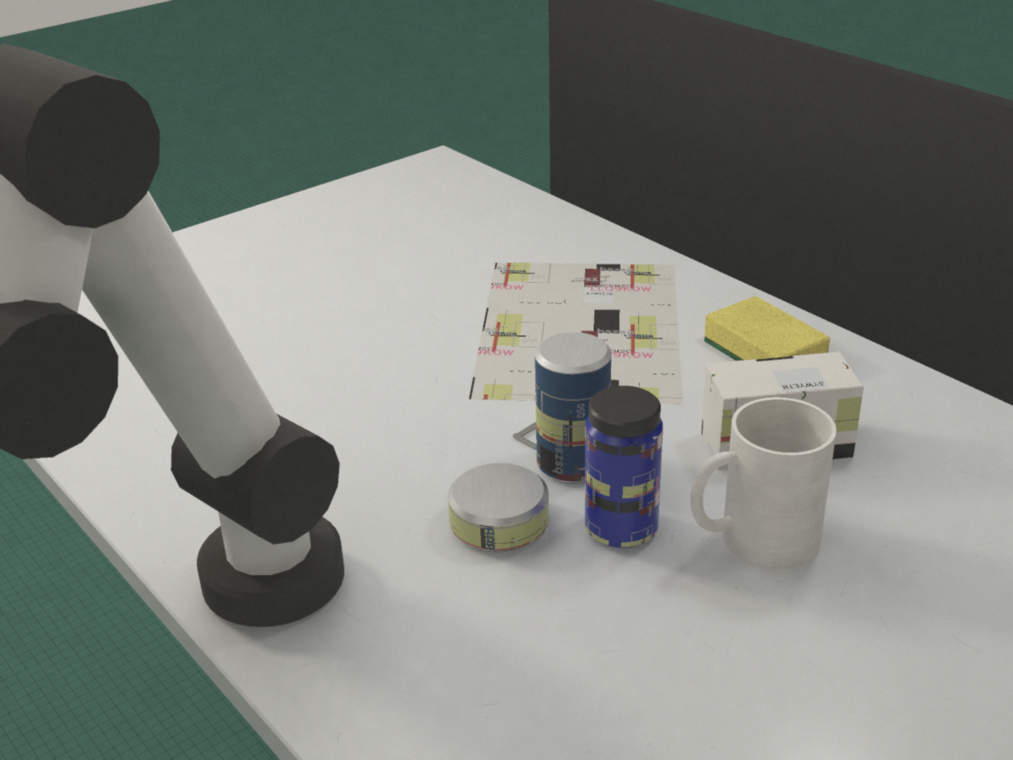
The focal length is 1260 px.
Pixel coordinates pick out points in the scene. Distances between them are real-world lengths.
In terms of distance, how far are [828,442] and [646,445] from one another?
14.0 cm

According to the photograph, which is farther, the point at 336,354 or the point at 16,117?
the point at 336,354

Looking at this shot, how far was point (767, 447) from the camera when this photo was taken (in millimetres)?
1046

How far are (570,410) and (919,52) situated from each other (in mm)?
3972

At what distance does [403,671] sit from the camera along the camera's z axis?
93.1 cm

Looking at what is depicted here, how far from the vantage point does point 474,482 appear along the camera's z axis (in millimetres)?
1067

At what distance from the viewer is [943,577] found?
3.288ft

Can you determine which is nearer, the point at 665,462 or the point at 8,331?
the point at 8,331

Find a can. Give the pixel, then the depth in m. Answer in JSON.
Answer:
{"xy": [566, 400], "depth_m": 1.069}

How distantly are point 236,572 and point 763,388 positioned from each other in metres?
0.474

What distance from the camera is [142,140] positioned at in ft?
2.391

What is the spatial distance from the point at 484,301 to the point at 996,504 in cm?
58.8

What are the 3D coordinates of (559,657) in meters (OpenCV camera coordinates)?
(0.039, 0.207, 0.939)

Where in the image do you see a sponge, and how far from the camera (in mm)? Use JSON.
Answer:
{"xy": [761, 332], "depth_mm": 1271}

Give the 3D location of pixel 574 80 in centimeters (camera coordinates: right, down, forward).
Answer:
(10.1, -44.3, 186.1)

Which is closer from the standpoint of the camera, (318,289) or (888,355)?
(888,355)

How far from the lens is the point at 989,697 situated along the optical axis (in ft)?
2.933

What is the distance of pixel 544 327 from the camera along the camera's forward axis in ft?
4.454

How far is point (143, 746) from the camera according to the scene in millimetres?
1906
